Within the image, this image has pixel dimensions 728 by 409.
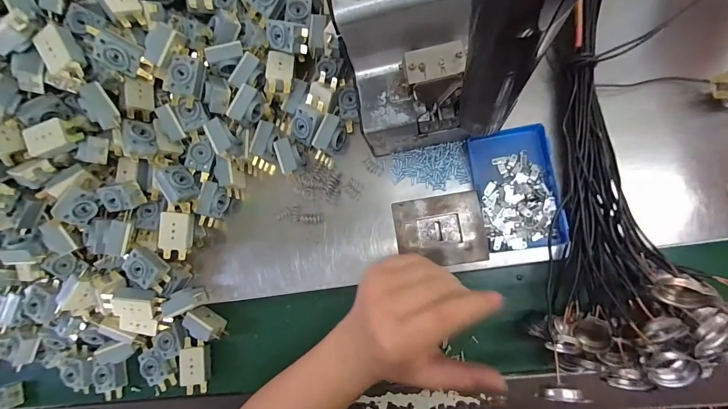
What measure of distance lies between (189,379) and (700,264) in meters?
0.556

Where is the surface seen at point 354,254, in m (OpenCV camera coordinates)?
(-0.009, 0.051, 0.345)

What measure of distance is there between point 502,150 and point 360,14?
0.187 m

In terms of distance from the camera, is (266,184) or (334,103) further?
(266,184)

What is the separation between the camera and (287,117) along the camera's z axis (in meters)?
0.363

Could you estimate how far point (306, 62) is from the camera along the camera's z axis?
378 millimetres

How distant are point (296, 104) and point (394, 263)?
0.664ft

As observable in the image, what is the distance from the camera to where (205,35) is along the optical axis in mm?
354

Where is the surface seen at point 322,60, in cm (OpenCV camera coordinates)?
(-4.4, -15.5, 36.0)

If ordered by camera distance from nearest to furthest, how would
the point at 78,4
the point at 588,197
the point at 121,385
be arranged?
1. the point at 588,197
2. the point at 78,4
3. the point at 121,385

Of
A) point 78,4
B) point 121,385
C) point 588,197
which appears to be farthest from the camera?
point 121,385

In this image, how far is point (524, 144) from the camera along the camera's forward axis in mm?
322

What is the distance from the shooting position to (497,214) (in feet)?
1.047

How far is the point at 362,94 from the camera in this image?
0.281 meters

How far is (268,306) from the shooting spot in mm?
363

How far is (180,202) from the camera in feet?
1.116

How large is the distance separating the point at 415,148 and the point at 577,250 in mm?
172

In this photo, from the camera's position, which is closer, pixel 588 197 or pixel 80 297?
pixel 588 197

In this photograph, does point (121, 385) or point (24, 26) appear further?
point (121, 385)

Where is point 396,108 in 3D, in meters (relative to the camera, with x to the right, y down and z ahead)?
(0.026, -0.079, 0.275)

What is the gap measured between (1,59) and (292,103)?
267 mm

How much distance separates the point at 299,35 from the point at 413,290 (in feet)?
0.879

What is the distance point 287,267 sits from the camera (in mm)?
359
